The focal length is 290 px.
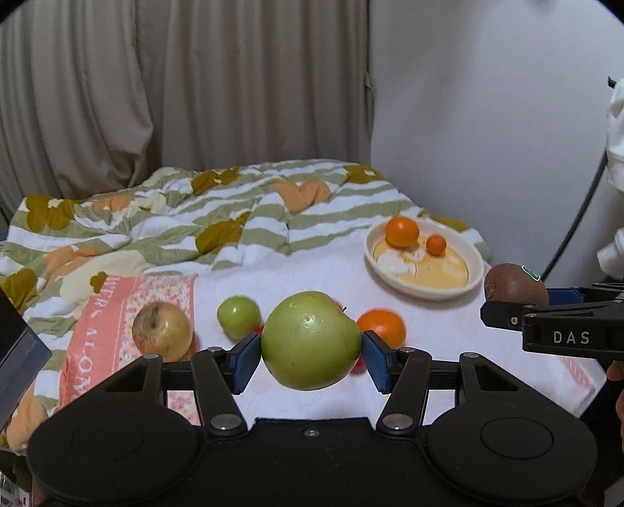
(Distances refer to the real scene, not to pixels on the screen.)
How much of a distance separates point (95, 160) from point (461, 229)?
149.4cm

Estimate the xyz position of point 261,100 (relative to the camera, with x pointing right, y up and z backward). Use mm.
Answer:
(-244, 835, -1229)

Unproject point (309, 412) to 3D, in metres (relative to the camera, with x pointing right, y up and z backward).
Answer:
(-0.002, -0.140, -0.267)

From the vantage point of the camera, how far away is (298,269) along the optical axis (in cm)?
43.9

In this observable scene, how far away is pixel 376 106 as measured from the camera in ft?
4.176

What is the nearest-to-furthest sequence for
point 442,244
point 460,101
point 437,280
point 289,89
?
1. point 437,280
2. point 442,244
3. point 460,101
4. point 289,89

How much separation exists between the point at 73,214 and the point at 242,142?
0.898 m

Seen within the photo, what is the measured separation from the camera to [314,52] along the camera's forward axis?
1159 mm

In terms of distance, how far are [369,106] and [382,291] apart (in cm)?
127.3

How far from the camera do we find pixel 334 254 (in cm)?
47.6

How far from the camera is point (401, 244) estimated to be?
18.28 inches

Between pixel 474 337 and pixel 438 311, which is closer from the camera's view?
pixel 474 337

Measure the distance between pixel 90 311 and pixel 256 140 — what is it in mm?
1261

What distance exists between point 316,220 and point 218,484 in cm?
91.7

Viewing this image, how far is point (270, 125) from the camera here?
1.345 metres

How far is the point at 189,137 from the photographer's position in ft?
4.042

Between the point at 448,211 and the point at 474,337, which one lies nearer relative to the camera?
the point at 474,337

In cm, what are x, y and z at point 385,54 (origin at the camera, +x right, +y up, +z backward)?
(34.6, 101.9, -105.6)

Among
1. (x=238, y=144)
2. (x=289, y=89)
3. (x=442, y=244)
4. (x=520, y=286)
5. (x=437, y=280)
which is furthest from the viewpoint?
(x=238, y=144)

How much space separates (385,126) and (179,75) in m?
1.012

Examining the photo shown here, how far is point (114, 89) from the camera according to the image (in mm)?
847

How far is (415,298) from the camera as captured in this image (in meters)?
0.393
